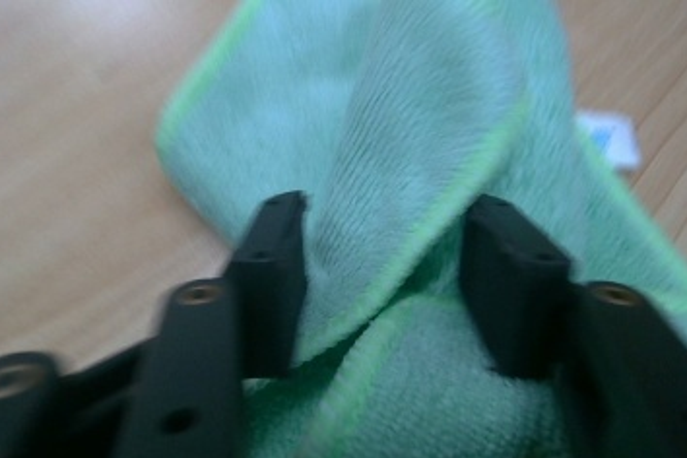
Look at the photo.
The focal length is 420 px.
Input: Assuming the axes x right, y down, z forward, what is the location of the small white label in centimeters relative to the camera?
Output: [9.1, -3.8, 15.1]
